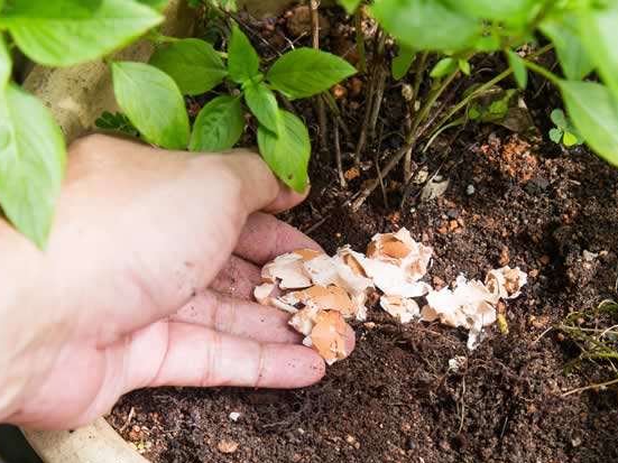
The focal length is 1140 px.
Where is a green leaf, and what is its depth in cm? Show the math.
Location: (24, 161)
Edges: (11, 84), (38, 247)
Span in the image = √((38 - 11)² + (247 - 84)²) = 165 px
Physical span ≈ 4.7 cm
Distance from the camera = focal length × physical span / span in the image = 1140 × 4.7 / 165 = 32.5 cm
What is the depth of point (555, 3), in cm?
30.7
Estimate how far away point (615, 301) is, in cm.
43.5
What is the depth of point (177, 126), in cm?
36.6
